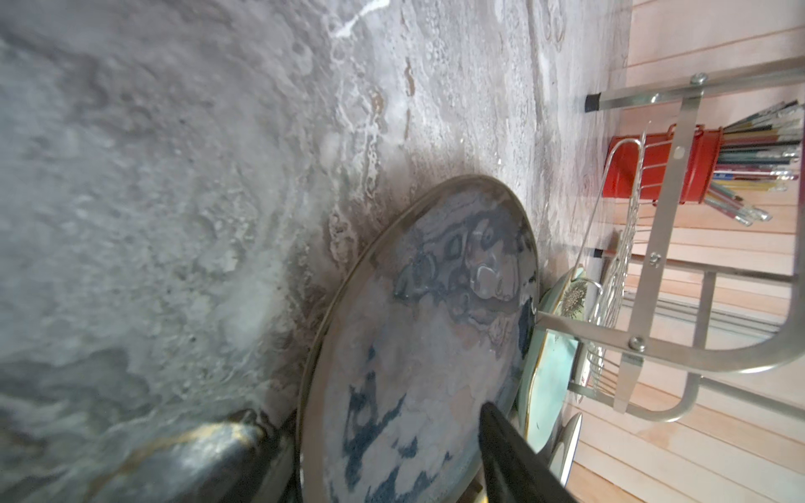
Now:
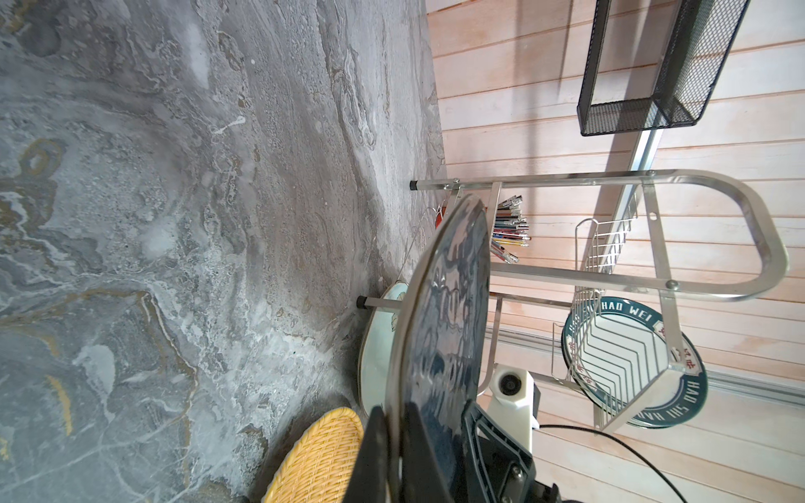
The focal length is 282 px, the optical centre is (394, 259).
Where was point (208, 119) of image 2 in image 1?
[323, 3]
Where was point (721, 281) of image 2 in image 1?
out of view
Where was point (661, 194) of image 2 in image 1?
out of view
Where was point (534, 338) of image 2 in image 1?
[725, 316]
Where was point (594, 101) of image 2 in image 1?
out of view
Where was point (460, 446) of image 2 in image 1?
out of view
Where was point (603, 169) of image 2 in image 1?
out of view
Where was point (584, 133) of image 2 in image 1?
out of view
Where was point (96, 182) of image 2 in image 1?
[85, 211]
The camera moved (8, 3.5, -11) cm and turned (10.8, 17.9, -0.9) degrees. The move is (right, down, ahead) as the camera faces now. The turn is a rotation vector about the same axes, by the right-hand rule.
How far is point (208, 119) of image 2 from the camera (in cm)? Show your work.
Same point in image 1: (323, 3)
Lens distortion: small, but non-square pixels can throw off triangulation
Depth ~ 18.8 cm
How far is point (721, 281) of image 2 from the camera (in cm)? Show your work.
Same point in image 1: out of view, so can't triangulate
Depth ~ 65.2 cm
